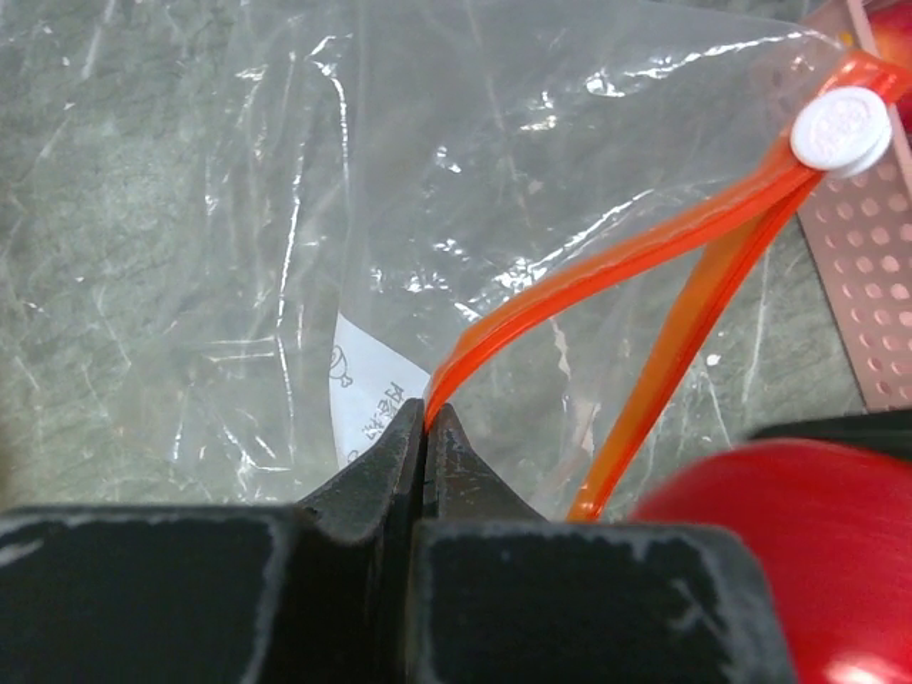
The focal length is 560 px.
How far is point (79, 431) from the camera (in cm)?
28.5
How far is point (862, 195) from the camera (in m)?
0.253
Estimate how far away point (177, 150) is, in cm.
27.7
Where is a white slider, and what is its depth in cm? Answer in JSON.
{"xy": [841, 128], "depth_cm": 10.7}
